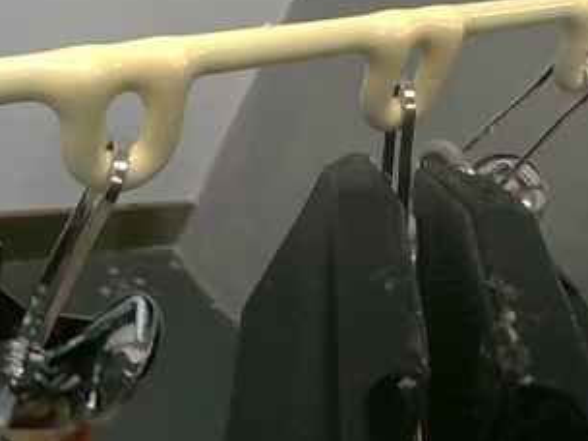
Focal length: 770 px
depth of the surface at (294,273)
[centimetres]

The surface at (294,273) sits about 7.7cm away.

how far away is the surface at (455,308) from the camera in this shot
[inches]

Approximately 2.9in.

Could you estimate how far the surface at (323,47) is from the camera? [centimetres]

Maybe 9.9cm.

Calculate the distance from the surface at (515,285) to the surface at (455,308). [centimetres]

That's roughly 0.6cm.

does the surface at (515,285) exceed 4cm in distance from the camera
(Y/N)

Y.

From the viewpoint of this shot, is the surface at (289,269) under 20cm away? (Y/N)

Y.

